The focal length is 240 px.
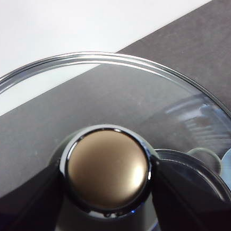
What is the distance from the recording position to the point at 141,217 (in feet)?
0.388

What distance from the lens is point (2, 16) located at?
58.8 cm

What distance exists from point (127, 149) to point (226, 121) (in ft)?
0.353

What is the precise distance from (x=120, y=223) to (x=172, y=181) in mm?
37

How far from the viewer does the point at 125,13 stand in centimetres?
74.8

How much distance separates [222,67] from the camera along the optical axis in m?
0.734

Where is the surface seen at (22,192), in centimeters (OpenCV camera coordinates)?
(-3.5, 2.9, 9.0)

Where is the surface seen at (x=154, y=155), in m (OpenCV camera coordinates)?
(0.020, 0.021, 0.126)

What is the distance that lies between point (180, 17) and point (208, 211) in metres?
0.924

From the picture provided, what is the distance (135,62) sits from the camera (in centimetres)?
20.7

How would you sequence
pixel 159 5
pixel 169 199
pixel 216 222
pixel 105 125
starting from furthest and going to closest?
pixel 159 5, pixel 105 125, pixel 169 199, pixel 216 222

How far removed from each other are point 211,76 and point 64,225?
698mm

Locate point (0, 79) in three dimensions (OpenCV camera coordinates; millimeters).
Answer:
(-93, -29, 193)

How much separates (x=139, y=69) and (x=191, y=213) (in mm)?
155

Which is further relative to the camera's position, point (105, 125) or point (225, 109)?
point (225, 109)

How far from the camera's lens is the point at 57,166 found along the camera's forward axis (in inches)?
4.46

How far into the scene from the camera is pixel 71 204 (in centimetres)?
11.8

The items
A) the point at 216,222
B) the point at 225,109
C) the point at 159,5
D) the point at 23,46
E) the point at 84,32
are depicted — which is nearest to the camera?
the point at 216,222

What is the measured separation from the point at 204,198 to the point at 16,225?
2.48 inches

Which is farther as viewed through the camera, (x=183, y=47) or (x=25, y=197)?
(x=183, y=47)

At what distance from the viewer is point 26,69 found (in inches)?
7.66

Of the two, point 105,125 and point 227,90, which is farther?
point 227,90

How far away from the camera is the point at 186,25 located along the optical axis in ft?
2.837
